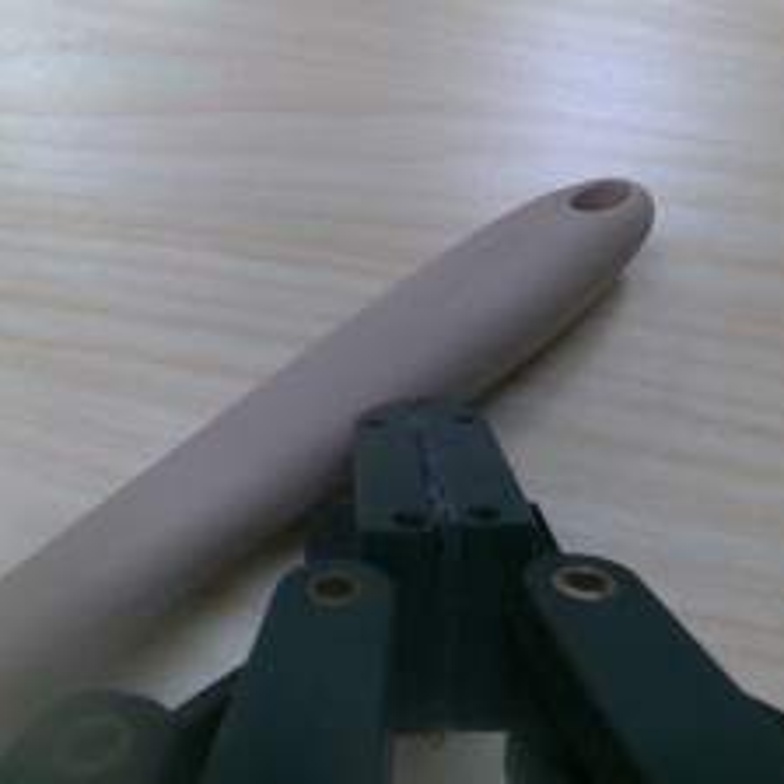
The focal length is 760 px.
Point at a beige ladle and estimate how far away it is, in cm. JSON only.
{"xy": [306, 435], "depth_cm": 9.3}
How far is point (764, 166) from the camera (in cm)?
15.2
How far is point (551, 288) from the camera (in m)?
0.102
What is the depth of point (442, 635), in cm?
7.6
